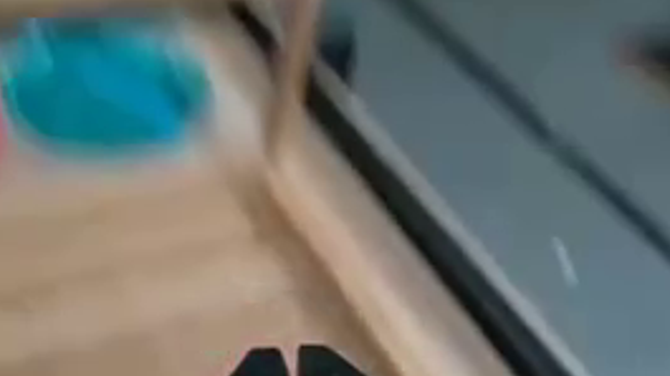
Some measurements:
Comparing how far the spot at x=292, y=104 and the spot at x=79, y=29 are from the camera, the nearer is the spot at x=292, y=104.
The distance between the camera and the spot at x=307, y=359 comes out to 9.9 cm.
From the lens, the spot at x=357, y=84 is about 236.6 cm away.
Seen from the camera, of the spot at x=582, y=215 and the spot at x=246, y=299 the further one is the spot at x=582, y=215.
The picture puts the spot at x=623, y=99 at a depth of 257.6 cm.
